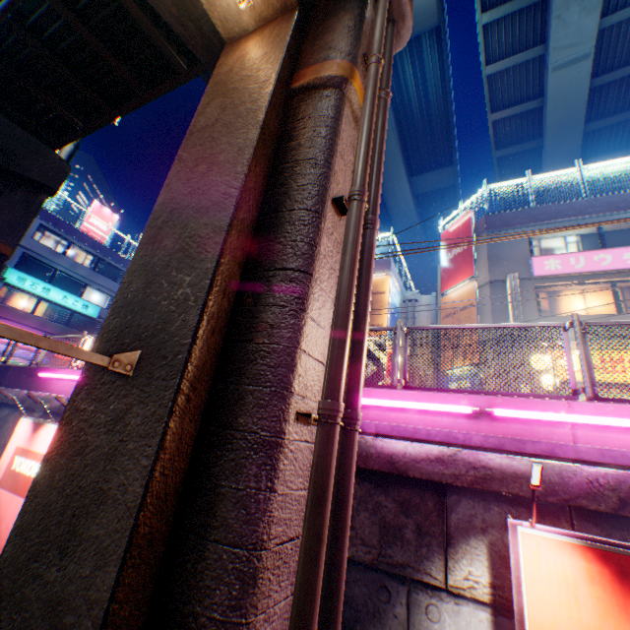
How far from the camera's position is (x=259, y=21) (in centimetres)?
529

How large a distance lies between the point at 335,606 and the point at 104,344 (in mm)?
3355

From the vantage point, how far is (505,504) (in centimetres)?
351

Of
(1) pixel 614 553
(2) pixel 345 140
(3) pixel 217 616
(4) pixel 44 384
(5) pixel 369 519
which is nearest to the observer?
(3) pixel 217 616

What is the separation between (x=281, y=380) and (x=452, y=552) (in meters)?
2.86

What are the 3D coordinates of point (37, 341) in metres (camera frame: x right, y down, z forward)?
(-2.09, 0.20, 2.38)

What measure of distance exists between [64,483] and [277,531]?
6.38 feet

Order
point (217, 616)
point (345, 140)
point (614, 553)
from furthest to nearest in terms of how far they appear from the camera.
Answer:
point (345, 140), point (614, 553), point (217, 616)

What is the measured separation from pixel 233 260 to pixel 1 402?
10758mm

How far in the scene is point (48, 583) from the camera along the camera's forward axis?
7.91 feet

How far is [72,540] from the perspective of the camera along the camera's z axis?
248 centimetres

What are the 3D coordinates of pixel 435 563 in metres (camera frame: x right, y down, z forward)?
(1.36, 2.80, 3.55)

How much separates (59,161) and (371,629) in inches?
684

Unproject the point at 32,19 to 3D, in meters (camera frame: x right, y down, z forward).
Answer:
(-7.63, -8.00, 8.52)

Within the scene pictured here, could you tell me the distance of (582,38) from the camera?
17609 mm

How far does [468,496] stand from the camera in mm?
3678

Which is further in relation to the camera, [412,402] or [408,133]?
[408,133]

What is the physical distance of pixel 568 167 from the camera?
81.3 ft

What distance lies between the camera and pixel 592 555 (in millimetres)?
2648

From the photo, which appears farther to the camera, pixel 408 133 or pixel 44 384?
pixel 408 133

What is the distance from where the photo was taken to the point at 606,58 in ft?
63.8

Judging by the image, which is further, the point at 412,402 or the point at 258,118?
the point at 412,402

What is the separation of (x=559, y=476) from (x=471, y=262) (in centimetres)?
1533
